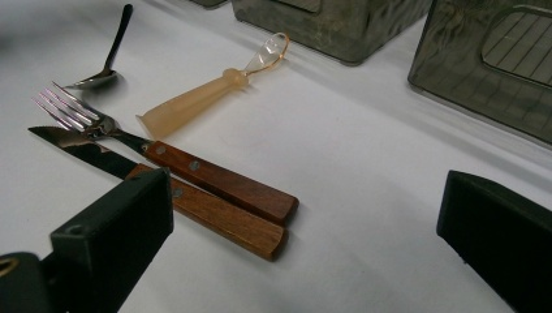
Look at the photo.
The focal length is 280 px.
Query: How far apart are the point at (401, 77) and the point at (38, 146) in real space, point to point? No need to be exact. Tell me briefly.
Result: Around 259 millimeters.
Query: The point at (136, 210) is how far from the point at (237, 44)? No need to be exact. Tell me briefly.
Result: The distance is about 217 millimeters.
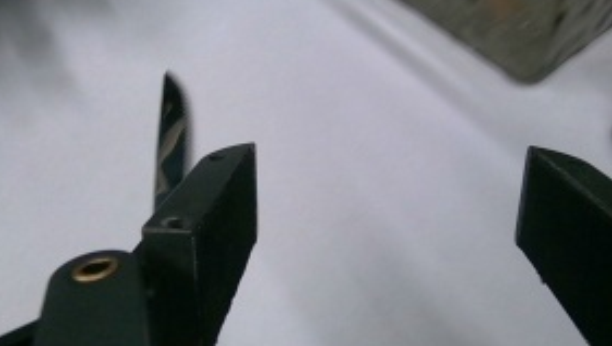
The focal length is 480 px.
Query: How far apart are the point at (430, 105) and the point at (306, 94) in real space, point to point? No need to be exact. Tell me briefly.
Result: Around 59 millimeters.
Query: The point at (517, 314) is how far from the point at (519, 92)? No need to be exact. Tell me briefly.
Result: The distance is about 99 millimeters.
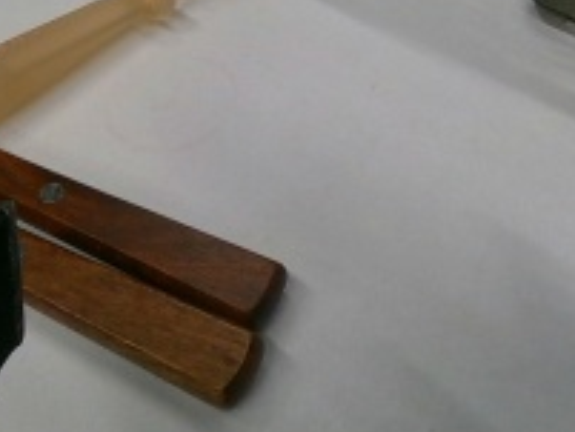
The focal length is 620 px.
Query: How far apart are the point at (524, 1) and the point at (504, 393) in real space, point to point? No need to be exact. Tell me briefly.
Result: Around 128 millimeters.
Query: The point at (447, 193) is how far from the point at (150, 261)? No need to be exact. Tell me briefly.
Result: The distance is about 73 millimeters.
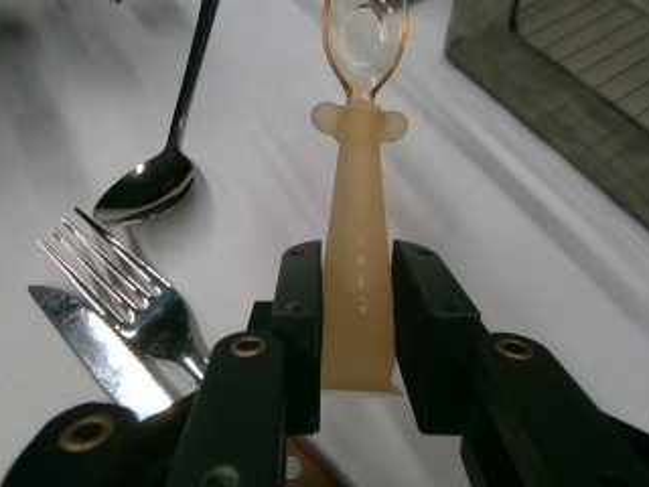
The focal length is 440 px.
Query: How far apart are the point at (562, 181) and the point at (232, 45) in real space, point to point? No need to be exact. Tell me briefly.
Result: Around 165 millimeters.
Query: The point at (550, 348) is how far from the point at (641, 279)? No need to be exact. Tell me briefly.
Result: The distance is about 42 millimeters.
